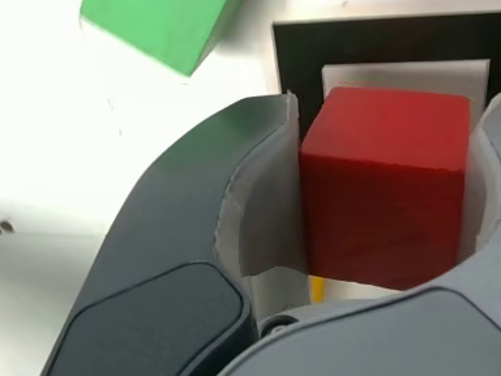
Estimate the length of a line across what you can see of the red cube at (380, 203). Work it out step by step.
True span: about 5.2 cm
Opposite edges: (374, 283), (389, 89)
Apparent span = sqrt((389 - 374)^2 + (283 - 89)^2) = 195 px
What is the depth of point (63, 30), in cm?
20.9
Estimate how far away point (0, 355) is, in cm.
34.7
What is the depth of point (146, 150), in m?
0.234
